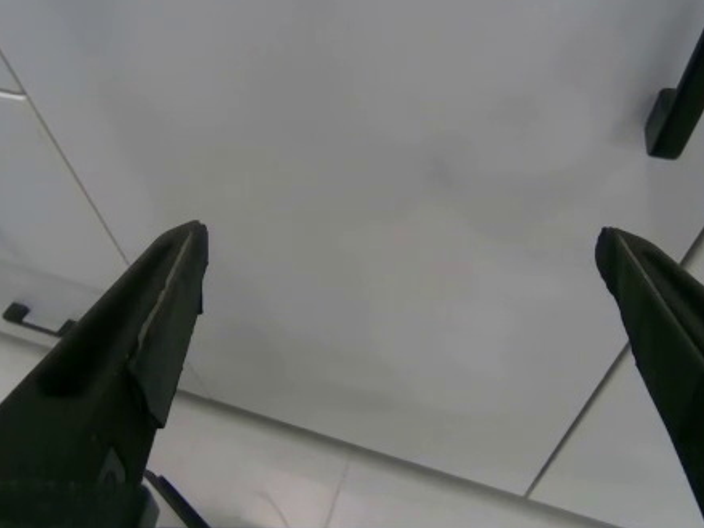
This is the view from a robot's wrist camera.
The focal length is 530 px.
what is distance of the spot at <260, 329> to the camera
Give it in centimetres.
The spot at <260, 329> sits about 48.6cm away.
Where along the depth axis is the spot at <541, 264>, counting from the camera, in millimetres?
Somewhere near 315mm.
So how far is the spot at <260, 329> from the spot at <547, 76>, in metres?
Estimated: 0.341m.
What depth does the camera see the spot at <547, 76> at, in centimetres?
22.8cm, roughly.
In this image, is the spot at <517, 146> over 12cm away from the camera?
yes
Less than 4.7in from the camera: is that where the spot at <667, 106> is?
no
